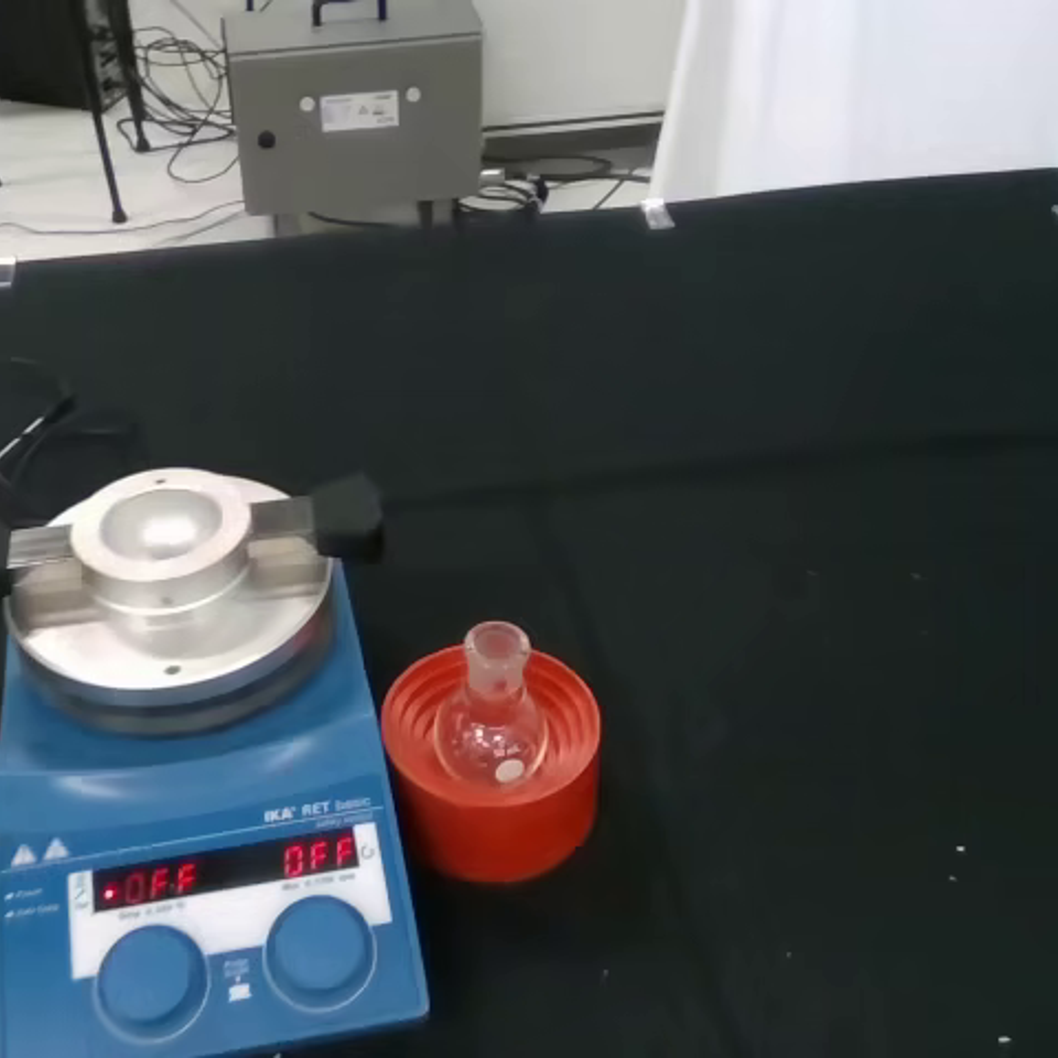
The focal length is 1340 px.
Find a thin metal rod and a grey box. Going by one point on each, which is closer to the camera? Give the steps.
Thin metal rod: pixel (38, 424), depth ≈ 84.6 cm
Grey box: pixel (355, 111), depth ≈ 228.1 cm
Depths: 84.6 < 228.1
Answer: thin metal rod
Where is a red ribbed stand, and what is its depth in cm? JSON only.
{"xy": [479, 832], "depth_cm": 54.8}
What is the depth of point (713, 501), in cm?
75.8
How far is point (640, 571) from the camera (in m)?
0.715
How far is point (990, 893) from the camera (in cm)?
55.3
